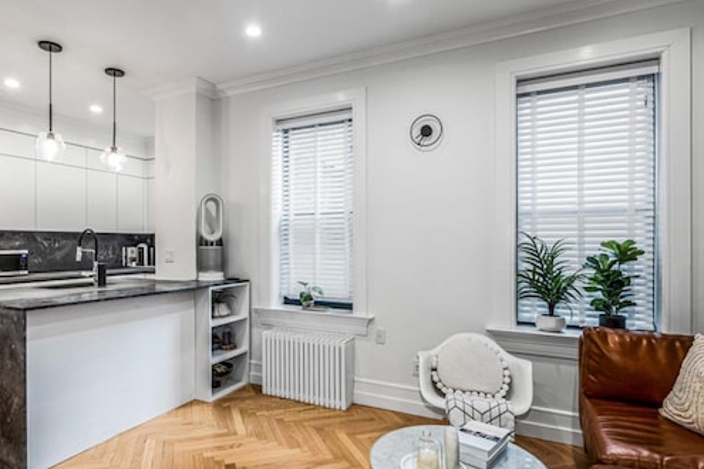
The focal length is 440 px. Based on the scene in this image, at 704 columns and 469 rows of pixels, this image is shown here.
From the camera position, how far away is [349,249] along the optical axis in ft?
12.1

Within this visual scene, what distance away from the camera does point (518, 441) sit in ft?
9.60

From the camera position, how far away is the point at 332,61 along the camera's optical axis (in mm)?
3594

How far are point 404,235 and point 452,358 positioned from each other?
100cm

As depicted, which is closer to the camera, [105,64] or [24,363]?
[24,363]

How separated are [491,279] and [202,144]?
271 centimetres

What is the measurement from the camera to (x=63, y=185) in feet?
15.7

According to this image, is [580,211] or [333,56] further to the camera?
[333,56]

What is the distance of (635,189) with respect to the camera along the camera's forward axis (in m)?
2.90

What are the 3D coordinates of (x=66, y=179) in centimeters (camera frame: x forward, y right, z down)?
(483, -331, -63)

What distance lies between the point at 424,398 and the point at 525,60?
2299 mm

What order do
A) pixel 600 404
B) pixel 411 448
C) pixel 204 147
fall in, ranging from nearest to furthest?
pixel 411 448 < pixel 600 404 < pixel 204 147

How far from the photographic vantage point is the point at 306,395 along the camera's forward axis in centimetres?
348

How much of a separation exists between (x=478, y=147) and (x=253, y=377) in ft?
8.97

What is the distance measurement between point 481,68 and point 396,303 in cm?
178

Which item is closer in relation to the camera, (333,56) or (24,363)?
(24,363)

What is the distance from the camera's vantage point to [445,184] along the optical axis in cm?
326

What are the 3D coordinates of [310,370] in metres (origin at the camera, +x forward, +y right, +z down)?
(3.46, -0.34, 1.09)

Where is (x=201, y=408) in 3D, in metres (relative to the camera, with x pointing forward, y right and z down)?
(3.30, -1.19, 1.37)

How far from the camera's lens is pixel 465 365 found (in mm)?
2759

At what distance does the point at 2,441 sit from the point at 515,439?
3.06 m

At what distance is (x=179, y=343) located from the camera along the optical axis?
132 inches

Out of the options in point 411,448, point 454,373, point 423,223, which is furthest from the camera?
point 423,223
